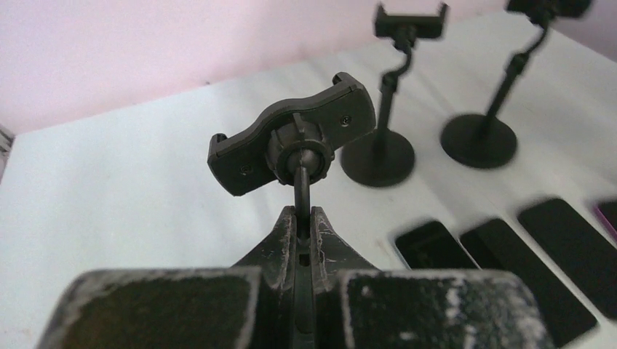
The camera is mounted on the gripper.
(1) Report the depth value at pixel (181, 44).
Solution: Around 22 in.
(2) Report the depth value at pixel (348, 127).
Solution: Around 5 in.
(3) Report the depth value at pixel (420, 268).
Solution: Around 14 in.
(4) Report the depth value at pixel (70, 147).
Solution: Around 21 in.
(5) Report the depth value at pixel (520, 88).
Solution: Around 22 in.
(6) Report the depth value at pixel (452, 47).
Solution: Around 26 in.
